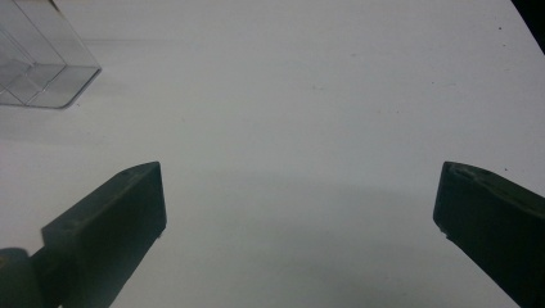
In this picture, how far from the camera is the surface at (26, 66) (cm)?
The depth is 25.0 cm.
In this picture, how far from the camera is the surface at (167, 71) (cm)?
The depth is 25.2 cm.
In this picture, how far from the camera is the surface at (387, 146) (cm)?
The depth is 17.4 cm.
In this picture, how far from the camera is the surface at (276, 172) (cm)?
The depth is 17.3 cm.
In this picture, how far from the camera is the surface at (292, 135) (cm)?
The depth is 19.0 cm.
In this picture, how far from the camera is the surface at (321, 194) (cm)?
The depth is 16.0 cm.
